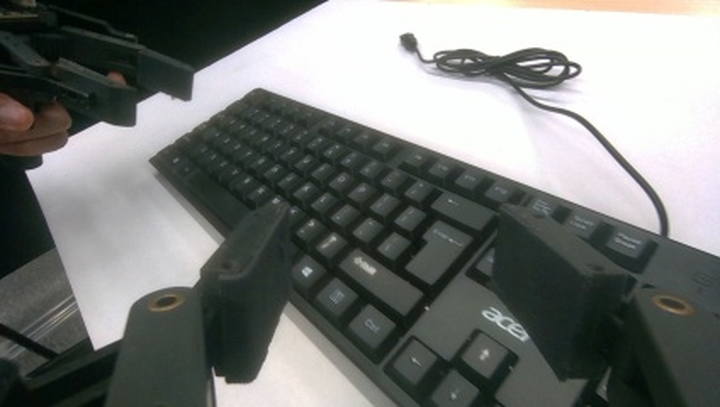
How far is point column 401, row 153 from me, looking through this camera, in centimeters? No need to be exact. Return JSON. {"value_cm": 24}
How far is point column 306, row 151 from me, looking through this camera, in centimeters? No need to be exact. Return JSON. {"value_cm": 27}
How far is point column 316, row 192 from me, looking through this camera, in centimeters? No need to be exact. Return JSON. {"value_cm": 23}
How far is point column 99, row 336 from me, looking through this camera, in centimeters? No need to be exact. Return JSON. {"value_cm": 22}
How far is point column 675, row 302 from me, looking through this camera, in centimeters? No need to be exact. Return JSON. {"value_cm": 6}
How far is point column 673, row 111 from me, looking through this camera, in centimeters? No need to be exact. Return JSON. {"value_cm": 24}
